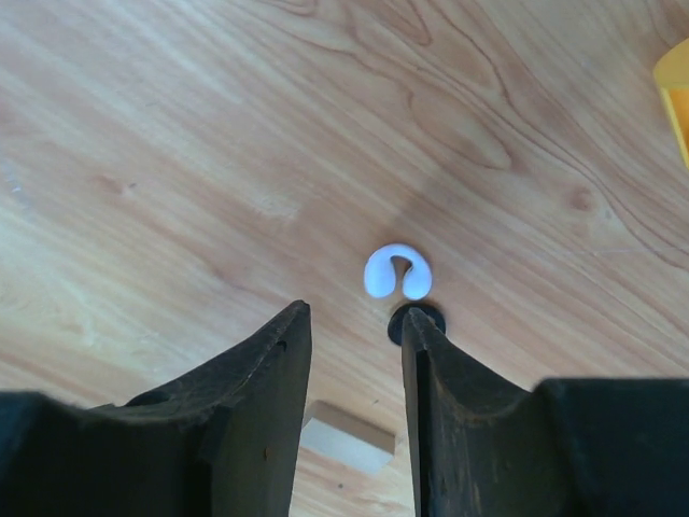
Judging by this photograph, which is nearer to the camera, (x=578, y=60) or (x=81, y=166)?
(x=578, y=60)

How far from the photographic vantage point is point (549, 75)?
0.476ft

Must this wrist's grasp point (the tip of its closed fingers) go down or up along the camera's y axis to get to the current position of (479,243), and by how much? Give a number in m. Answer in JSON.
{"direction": "up", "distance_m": 0.023}

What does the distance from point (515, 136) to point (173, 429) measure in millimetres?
145

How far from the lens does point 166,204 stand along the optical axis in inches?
7.51

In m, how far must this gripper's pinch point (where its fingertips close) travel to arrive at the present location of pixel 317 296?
0.059

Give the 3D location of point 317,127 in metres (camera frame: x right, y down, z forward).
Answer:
(-0.009, -0.047, 0.165)

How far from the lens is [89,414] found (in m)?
0.042

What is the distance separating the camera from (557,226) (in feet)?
0.568

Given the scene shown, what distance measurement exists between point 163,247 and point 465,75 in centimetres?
14.0

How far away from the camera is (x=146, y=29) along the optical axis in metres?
0.155

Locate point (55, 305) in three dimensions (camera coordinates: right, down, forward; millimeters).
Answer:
(-139, 23, 231)

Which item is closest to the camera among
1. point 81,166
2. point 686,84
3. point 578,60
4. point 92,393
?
point 686,84

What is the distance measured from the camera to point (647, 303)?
186mm

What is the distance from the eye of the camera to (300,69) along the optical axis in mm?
155

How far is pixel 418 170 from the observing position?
0.553ft

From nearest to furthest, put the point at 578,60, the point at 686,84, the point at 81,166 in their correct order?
the point at 686,84 < the point at 578,60 < the point at 81,166

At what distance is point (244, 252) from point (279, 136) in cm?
5.4

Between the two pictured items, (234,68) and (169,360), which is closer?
(234,68)

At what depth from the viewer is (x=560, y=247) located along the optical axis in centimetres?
17.7

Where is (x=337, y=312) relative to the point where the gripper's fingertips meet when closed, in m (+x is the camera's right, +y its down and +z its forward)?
(-0.006, 0.007, 0.061)

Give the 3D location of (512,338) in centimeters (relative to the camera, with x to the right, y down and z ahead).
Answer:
(7.7, 3.6, 20.5)

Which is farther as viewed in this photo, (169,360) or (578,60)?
(169,360)

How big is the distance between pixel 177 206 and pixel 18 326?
122 millimetres

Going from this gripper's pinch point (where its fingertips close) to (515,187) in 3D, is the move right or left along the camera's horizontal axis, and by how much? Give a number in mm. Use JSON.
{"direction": "right", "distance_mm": 60}

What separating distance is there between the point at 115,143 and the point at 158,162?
0.66 inches

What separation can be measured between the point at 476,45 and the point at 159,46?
105 mm
